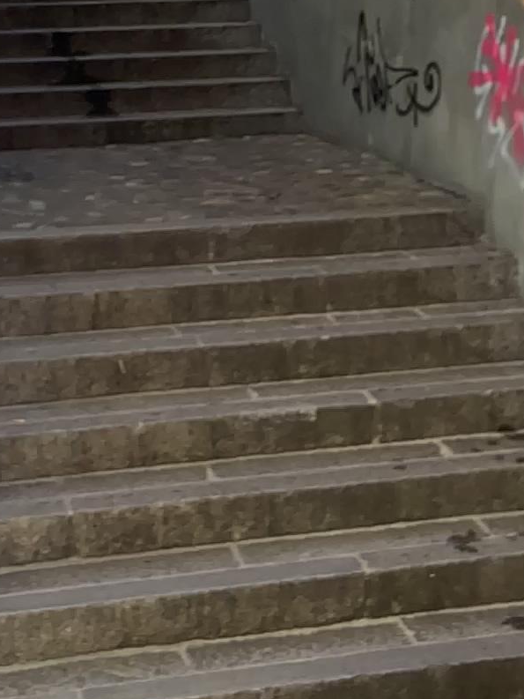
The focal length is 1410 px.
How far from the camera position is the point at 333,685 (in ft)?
13.5

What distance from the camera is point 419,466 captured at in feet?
15.6

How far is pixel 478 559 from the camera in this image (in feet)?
14.8

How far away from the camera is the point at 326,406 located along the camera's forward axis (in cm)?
495

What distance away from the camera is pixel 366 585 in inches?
173

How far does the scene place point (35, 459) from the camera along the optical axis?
4.61 metres

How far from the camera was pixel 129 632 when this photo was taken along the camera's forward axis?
417cm
